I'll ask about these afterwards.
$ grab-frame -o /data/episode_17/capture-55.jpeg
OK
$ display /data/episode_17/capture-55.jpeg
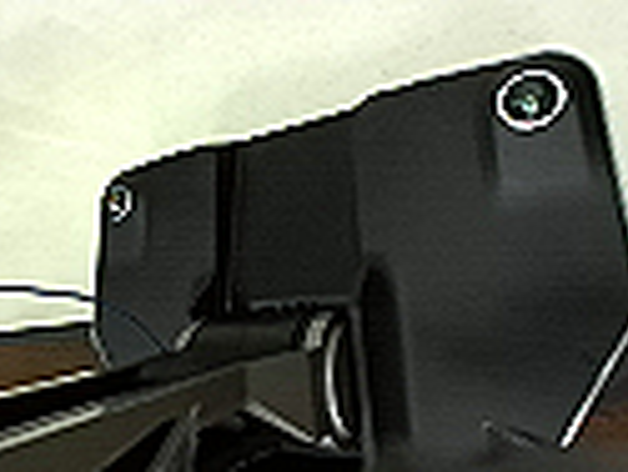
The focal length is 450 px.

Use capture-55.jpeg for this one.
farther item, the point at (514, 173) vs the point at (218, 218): The point at (218, 218)
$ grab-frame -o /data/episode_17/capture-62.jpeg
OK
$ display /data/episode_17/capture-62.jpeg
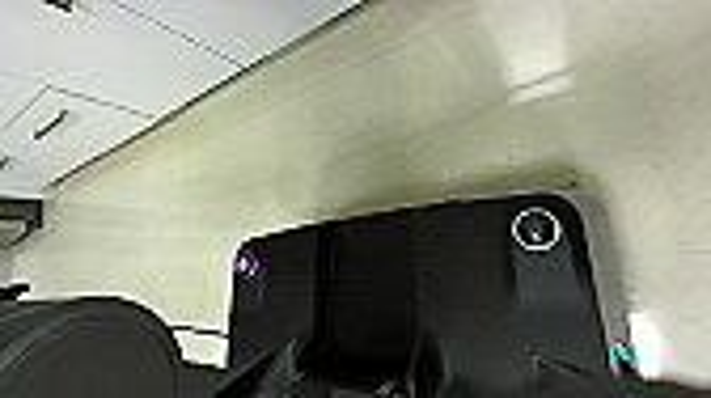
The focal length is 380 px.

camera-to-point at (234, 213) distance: 1.24 m
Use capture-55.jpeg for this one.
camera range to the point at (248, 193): 0.62 m
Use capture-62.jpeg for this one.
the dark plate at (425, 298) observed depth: 0.55 m
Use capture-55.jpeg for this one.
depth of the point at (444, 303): 0.45 m
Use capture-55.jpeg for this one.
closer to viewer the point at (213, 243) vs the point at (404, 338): The point at (404, 338)
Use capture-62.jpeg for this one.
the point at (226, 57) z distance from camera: 1.10 m
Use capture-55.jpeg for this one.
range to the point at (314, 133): 0.60 m
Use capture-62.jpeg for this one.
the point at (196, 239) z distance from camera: 1.34 m
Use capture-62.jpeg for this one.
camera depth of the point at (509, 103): 0.81 m
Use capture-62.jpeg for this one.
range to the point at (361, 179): 0.98 m
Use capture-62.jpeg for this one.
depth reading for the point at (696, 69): 0.66 m
